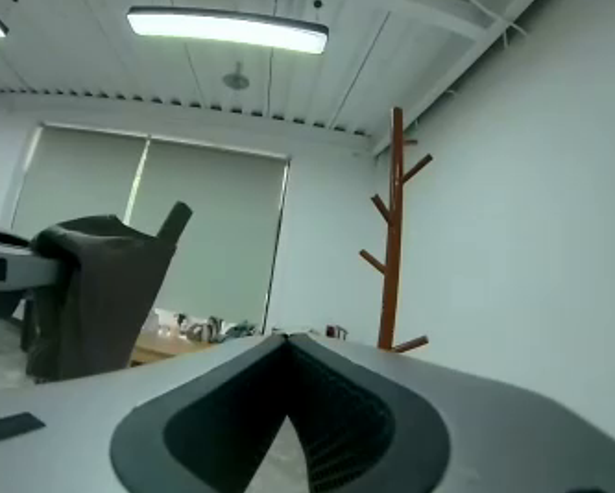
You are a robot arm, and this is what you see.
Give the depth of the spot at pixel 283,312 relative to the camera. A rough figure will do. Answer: It's about 2.77 meters away.
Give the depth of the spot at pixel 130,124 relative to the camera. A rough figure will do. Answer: It's about 2.63 meters away.
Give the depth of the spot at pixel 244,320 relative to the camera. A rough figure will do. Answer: It's about 2.88 meters away.
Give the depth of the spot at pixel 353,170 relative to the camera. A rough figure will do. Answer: It's about 3.04 meters away.
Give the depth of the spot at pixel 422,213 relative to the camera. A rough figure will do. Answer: It's about 2.22 meters away.
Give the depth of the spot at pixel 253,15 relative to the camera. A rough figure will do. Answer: It's about 1.16 meters away.
